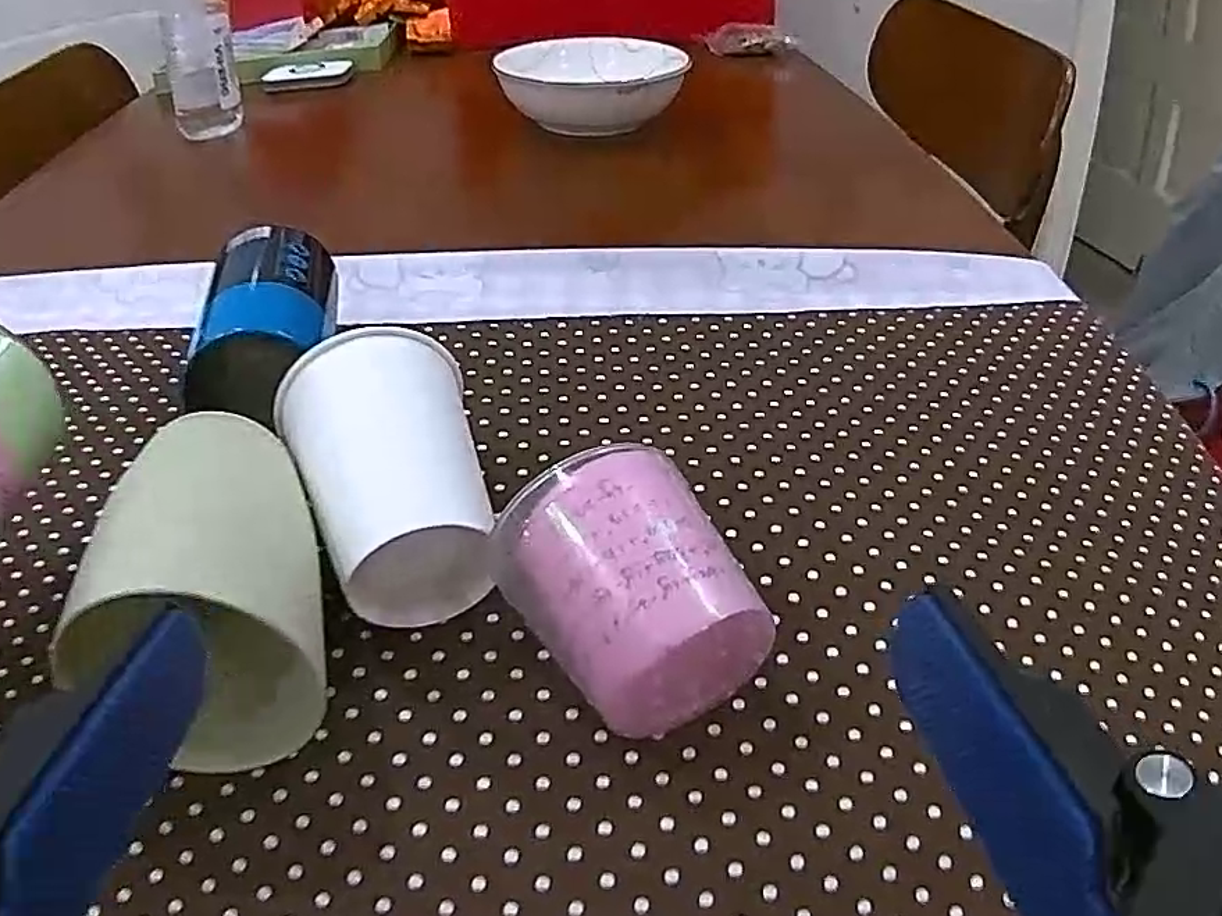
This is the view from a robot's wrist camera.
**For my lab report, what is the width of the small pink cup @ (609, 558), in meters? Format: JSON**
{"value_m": 0.058}

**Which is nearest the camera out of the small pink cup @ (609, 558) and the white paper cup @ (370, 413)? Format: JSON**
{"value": "small pink cup"}

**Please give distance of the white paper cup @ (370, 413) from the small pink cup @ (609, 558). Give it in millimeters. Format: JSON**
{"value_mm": 98}

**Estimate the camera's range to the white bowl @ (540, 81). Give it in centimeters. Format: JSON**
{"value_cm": 65.0}

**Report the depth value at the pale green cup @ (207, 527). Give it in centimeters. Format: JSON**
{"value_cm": 21.6}

